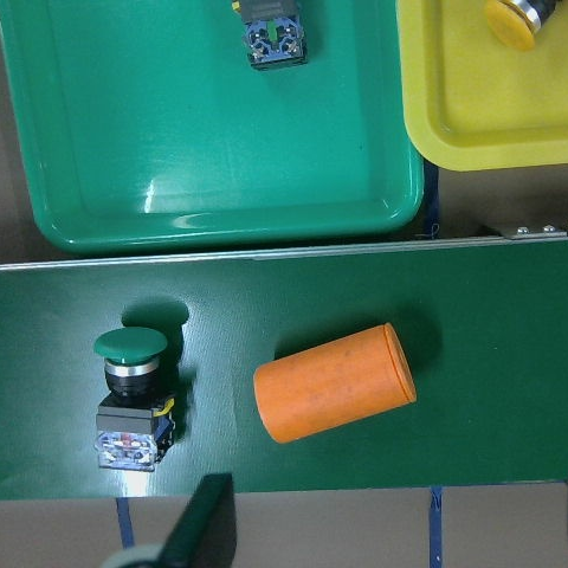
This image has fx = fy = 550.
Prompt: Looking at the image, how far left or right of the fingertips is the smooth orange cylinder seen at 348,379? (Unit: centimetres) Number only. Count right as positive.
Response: -1.7

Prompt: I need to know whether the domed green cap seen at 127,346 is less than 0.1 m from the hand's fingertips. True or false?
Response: False

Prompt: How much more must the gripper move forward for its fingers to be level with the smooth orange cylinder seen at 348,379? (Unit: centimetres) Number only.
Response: 13.1

